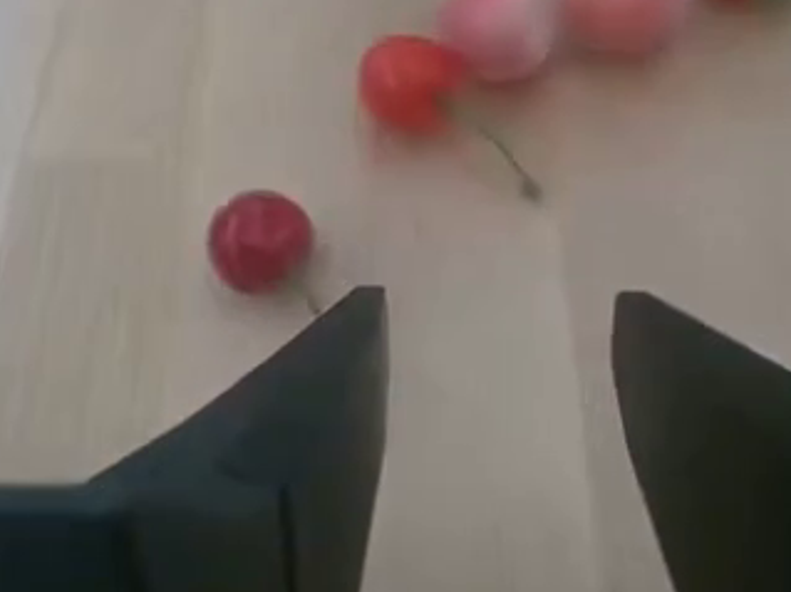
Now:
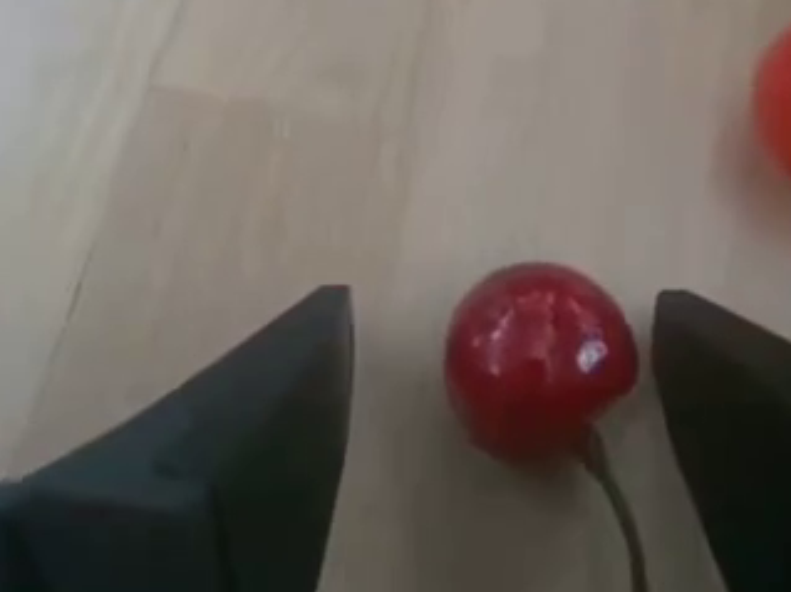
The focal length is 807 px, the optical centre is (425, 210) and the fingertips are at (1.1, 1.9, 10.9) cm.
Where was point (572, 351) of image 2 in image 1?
[273, 229]
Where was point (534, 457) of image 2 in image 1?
[259, 287]
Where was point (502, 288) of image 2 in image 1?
[233, 205]
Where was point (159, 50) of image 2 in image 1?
[26, 135]
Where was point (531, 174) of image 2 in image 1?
[254, 157]
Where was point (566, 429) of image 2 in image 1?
[274, 268]
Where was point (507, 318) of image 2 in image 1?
[236, 218]
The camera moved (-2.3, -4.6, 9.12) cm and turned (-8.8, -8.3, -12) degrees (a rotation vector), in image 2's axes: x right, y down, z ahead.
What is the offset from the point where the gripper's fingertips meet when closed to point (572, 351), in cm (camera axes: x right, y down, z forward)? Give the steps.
In image 1: (273, 229)
Lens distortion: small
Corrected for the turn = (273, 229) rotated by (8.8, 8.3, 12) degrees = (402, 86)
Shift in y = 86 − 351 = -265 px
Pixels from centre = 86 − 210 = -124 px
Depth = (focal length × move down − pixels from centre × move ahead) / shift = (807 × (-4.6) − (-124) × 9.12) / (-265) = (-3712.2 − (-1130.88)) / (-265) = -2581.32 / (-265) = 9.7 cm
Right of the camera = (x − centre x) × depth / focal length = (572 − 425) × 9.7 / 807 = 1.8 cm
Down from the camera = (y − centre y) × depth / focal length = (351 − 210) × 9.7 / 807 = 1.7 cm
Offset = (right, down, depth) − fingertips = (1.8, 1.7, 9.7) − (1.1, 1.9, 10.9) = (0.7, -0.2, -1.2) cm
Between the fingers? yes
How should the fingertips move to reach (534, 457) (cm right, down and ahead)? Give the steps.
In image 1: (259, 287)
Lens distortion: small
Corrected for the turn = (259, 287) rotated by (8.8, 8.3, 12) degrees = (378, 140)
Shift in y = 140 − 457 = -317 px
Pixels from centre = 140 − 210 = -70 px
Depth = (focal length × move down − pixels from centre × move ahead) / shift = (807 × (-4.6) − (-70) × 9.12) / (-317) = (-3712.2 − (-638.4)) / (-317) = -3073.8 / (-317) = 9.7 cm
Right of the camera = (x − centre x) × depth / focal length = (534 − 425) × 9.7 / 807 = 1.3 cm
Down from the camera = (y − centre y) × depth / focal length = (457 − 210) × 9.7 / 807 = 3.0 cm
Offset = (right, down, depth) − fingertips = (1.3, 3.0, 9.7) − (1.1, 1.9, 10.9) = (0.2, 1.1, -1.2) cm
Between the fingers? yes
